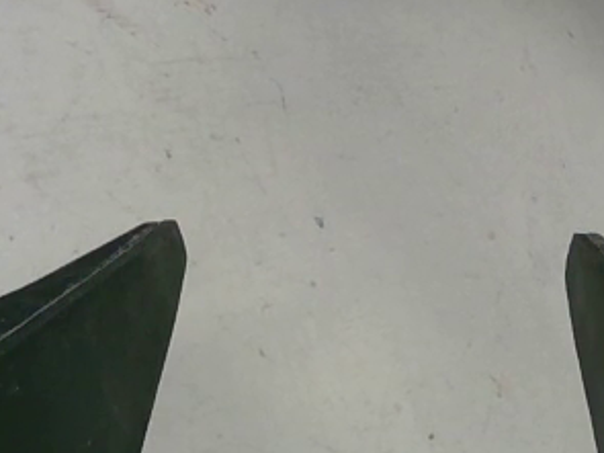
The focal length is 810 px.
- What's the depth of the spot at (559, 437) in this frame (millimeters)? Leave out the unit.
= 359
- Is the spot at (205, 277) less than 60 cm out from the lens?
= Yes
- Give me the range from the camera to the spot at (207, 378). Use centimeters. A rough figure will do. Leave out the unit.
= 31
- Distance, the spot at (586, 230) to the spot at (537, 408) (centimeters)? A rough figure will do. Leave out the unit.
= 11
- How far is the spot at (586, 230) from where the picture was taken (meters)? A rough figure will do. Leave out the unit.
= 0.43
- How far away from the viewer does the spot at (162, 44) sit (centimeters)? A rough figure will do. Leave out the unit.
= 38
